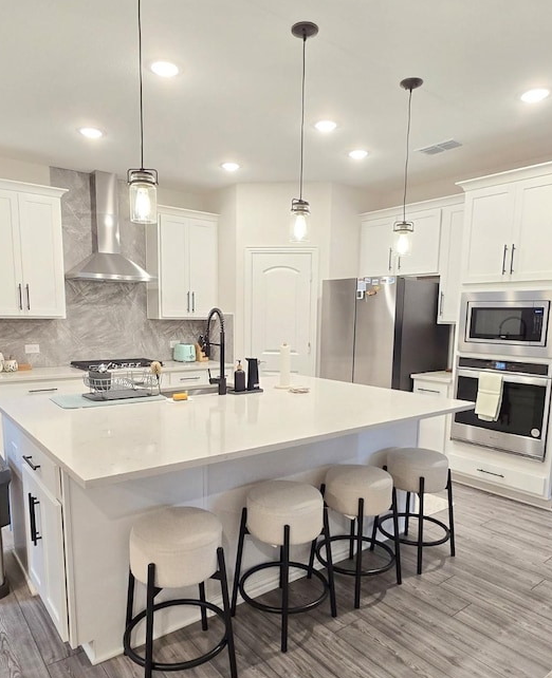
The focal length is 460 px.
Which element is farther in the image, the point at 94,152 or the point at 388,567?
the point at 94,152

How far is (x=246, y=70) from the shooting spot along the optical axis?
260 centimetres

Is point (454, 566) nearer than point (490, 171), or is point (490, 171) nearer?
point (454, 566)

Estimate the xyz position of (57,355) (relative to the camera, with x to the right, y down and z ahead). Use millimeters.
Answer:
(-2117, 164, 4443)

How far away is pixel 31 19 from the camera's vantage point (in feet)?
7.16

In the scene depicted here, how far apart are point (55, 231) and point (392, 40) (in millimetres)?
3134

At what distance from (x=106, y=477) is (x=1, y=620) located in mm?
1367

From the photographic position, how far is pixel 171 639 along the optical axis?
6.24 feet

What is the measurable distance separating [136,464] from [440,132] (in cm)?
321

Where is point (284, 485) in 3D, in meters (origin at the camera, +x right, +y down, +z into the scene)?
(0.04, 0.67, 2.05)

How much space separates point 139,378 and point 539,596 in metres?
2.51

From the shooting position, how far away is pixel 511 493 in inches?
139

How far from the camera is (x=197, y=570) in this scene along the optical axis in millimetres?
1615

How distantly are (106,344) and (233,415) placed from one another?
2.99 m

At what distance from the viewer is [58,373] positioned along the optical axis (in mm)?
4015

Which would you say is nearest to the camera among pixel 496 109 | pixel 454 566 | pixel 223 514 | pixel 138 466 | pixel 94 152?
pixel 138 466

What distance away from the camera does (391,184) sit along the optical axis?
4825 millimetres

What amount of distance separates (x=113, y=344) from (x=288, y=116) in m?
2.83

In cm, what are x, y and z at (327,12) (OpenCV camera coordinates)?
(23, -146, 211)

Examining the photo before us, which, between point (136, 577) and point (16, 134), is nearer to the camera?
point (136, 577)

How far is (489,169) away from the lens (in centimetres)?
420

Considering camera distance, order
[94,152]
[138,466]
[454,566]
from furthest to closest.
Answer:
[94,152]
[454,566]
[138,466]

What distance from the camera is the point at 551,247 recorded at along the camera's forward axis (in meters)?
3.26
